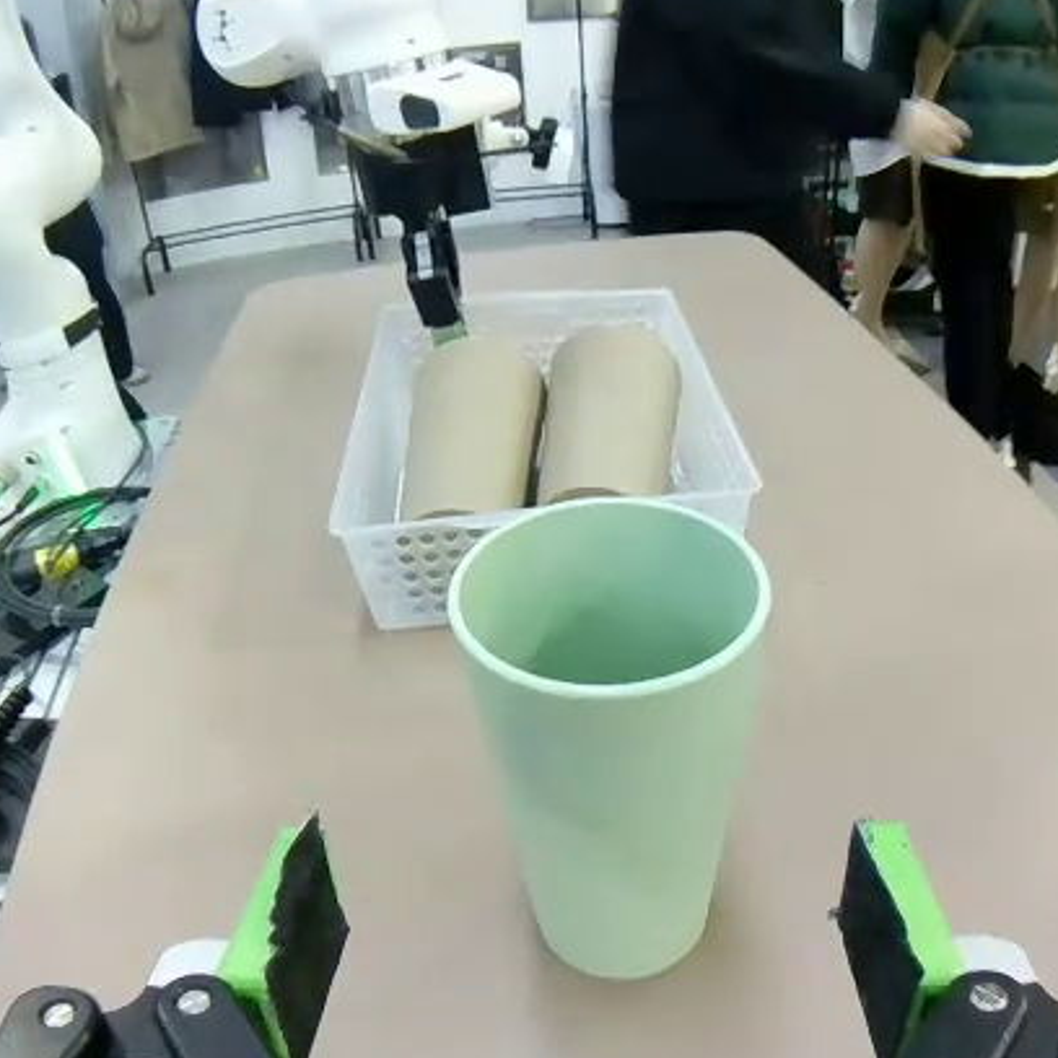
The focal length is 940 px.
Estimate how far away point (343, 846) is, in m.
0.378
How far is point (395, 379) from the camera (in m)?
0.636
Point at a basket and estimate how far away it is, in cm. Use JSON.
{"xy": [408, 561], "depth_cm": 45.2}
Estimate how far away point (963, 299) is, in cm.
194.0
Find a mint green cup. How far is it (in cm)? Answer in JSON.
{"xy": [610, 618], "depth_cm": 30.4}
